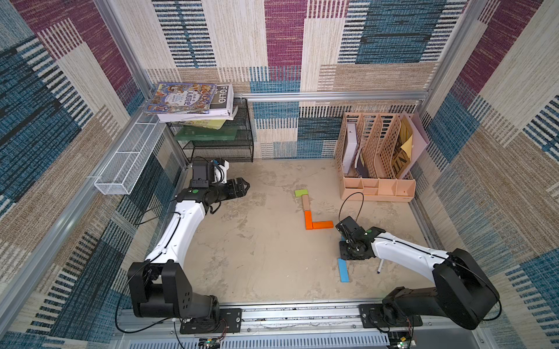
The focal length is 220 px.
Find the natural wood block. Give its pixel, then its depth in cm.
(305, 197), 105.7 cm
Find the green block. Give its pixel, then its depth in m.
(298, 193), 1.074 m
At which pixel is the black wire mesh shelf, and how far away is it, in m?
(229, 139), 0.961 m
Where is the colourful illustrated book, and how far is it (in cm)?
(166, 97), 83.6 cm
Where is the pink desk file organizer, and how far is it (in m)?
(376, 154), 1.227 m
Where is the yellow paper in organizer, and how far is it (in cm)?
(407, 147), 91.4 cm
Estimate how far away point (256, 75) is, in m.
0.899
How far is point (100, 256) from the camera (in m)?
0.693
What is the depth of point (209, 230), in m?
0.981
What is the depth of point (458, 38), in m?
0.784
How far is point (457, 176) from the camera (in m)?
0.840
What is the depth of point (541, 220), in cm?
56.6
